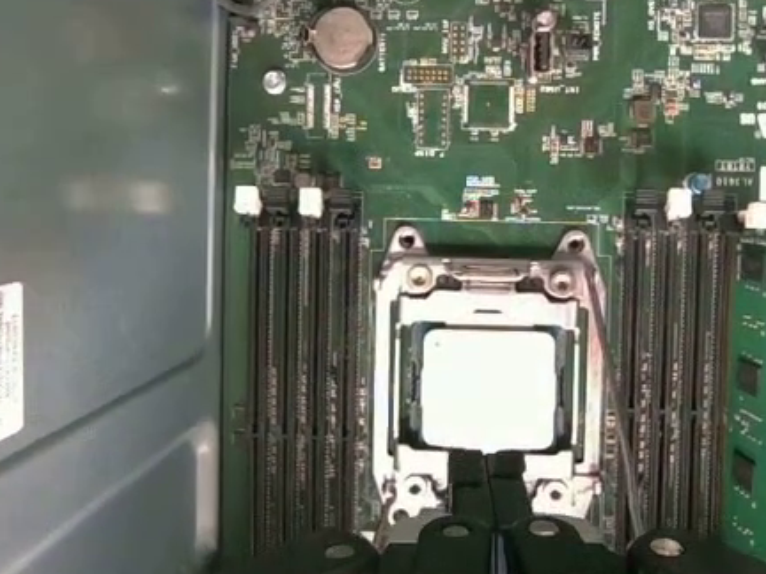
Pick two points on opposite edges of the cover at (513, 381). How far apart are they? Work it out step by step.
Actual span: about 7.8 cm
Edges: (373, 379), (608, 384)
Span in pixels = sqrt((608 - 373)^2 + (384 - 379)^2) = 235 px
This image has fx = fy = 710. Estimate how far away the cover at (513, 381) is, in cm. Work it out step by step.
Depth = focal length * actual span / span in pixels = 710 * 7.8 / 235 = 23.6 cm
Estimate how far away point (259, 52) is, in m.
0.238
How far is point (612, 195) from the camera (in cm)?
23.3
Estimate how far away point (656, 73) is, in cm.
23.2
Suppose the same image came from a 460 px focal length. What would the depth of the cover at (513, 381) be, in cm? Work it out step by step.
Depth = focal length * actual span / span in pixels = 460 * 7.8 / 235 = 15.3 cm
